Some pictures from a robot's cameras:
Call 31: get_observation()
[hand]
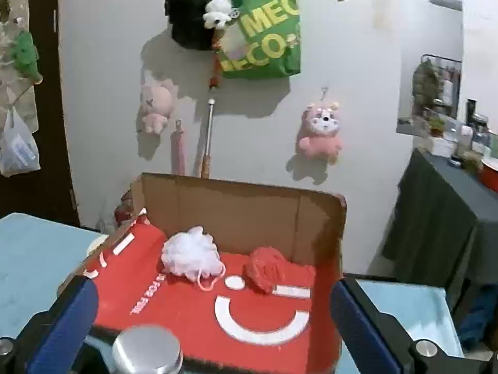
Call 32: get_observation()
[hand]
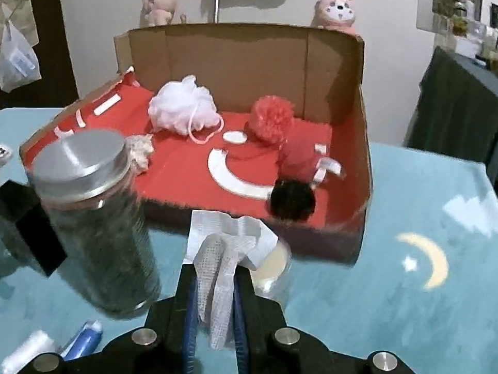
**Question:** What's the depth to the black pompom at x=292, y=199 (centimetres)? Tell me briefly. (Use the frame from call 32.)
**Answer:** About 27.2cm.

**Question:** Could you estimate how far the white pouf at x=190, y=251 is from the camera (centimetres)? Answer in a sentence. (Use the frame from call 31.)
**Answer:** It's 48.1cm away.

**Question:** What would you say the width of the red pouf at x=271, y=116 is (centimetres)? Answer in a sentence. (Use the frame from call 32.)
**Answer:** I'd estimate 5.4cm.

